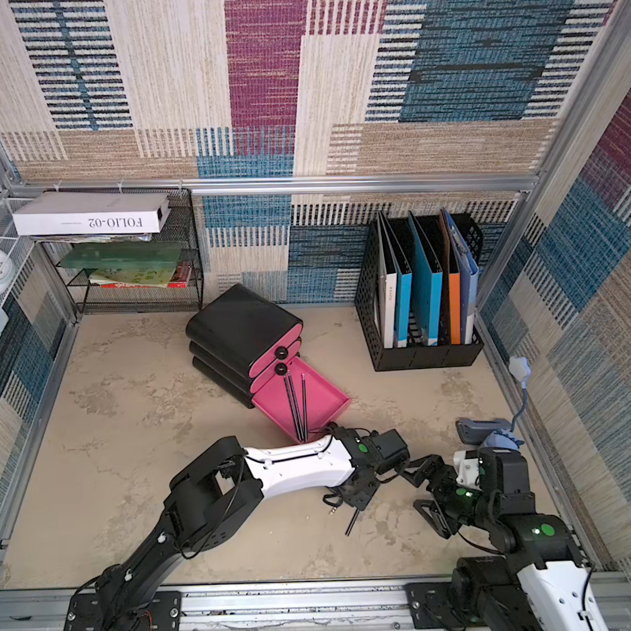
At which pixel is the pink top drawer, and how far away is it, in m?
(281, 345), 0.929 m
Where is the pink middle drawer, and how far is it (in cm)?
(267, 373), 94.8 cm
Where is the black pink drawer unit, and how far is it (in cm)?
(253, 357), 88.6 cm
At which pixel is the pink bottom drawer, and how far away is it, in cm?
(325, 399), 101.9 cm
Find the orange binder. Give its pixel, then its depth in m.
(450, 294), 0.916 m
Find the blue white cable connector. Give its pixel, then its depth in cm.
(519, 367), 79.9 cm
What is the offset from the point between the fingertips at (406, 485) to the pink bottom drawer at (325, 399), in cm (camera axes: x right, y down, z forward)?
-11.7, -13.4, 22.4
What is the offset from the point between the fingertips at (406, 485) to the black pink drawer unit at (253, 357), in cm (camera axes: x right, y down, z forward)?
-28.9, -23.8, 9.0
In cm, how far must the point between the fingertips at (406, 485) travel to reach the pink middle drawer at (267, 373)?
36.1
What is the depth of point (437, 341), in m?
1.028
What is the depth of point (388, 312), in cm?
93.7
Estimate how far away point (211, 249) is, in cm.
112.3
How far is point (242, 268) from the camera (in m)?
1.174
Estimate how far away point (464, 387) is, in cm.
105.2
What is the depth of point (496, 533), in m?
0.569
